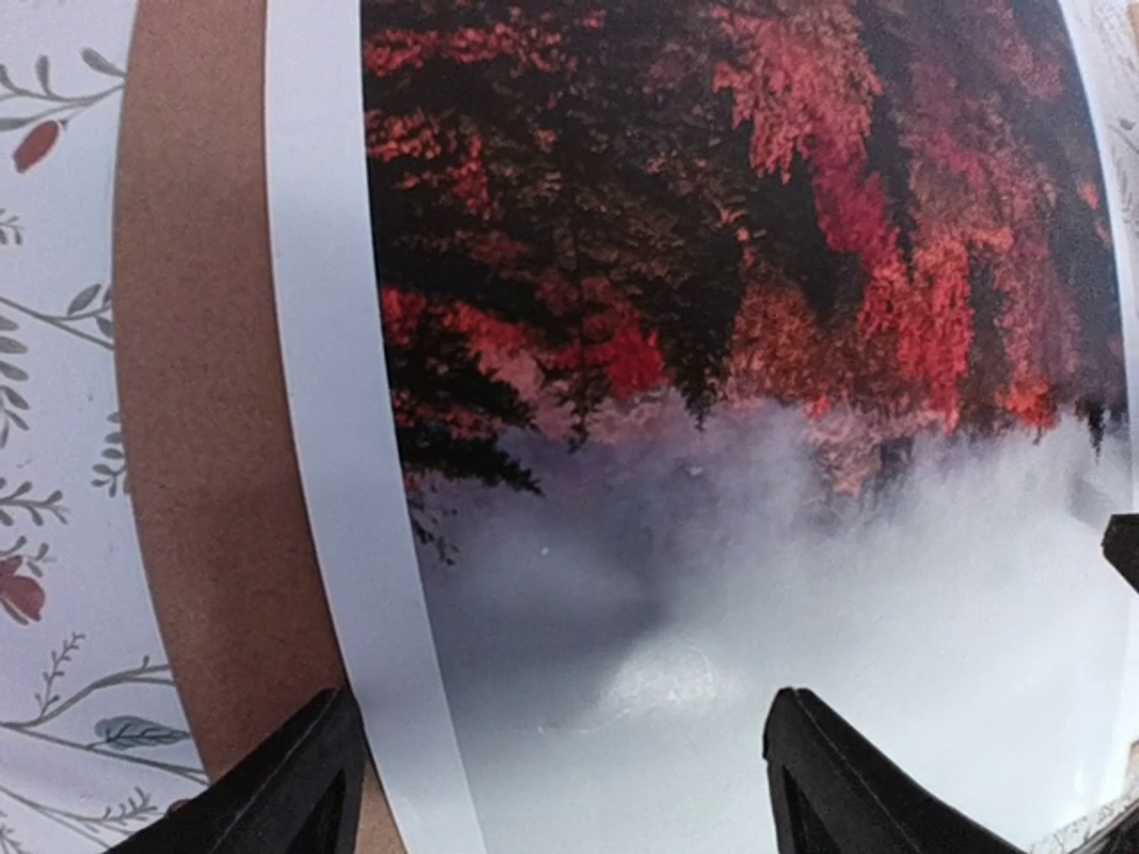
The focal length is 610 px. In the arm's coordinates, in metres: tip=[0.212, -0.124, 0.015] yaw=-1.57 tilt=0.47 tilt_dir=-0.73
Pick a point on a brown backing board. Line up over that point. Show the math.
Brown backing board: at (216, 481)
Where the gripper would land: (543, 688)
Offset right in the image ≈ -0.055 m
Offset up in the image ≈ 0.043 m
Image right, in the arm's axes = (cos(yaw), sin(yaw)) = (cos(-1.57), sin(-1.57)) = (0.001, -1.000)
Image up, in the arm's axes = (-sin(yaw), cos(yaw)) = (1.000, 0.001)
Move = offset right × image right + offset up × image up = -0.055 × (0.001, -1.000) + 0.043 × (1.000, 0.001) = (0.043, 0.055) m
Target = tip + move = (0.212, -0.124) + (0.043, 0.055) = (0.255, -0.069) m
Length of the move = √(0.043² + 0.055²) = 0.070 m
Lined up before moving (within 0.02 m)? 0.070 ≥ 0.02, so no
